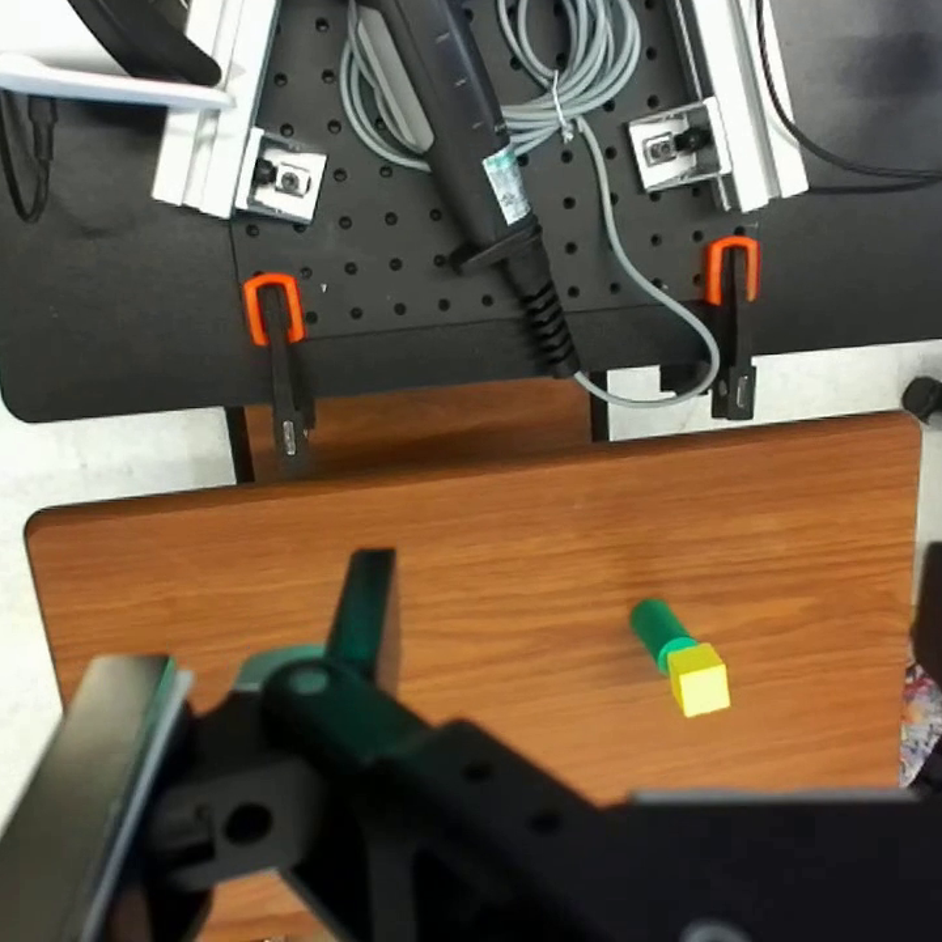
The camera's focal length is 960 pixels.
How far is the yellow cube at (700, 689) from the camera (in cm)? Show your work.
Physical span ≈ 4.1 cm
Opposite edges: (691, 647), (706, 712)
Span in pixels = √((706 - 691)² + (712 - 647)²) = 67 px
Depth = focal length · physical span / span in pixels = 960 · 4.1 / 67 = 58.7 cm
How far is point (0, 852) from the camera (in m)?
0.086
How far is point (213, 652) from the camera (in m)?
0.634
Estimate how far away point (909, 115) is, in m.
0.590
